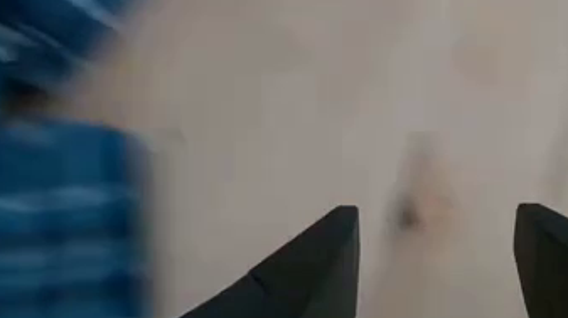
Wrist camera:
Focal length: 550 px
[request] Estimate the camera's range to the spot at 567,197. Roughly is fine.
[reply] About 16cm.
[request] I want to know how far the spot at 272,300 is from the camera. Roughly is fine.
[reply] About 7cm.
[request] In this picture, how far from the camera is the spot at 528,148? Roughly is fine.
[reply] About 16cm.
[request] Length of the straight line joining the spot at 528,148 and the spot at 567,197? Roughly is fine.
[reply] About 2cm.
